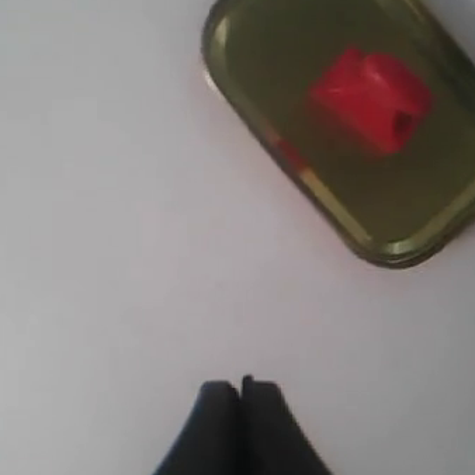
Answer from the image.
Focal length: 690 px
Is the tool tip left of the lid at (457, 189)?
yes
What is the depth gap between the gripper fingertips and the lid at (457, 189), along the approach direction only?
0.180 metres
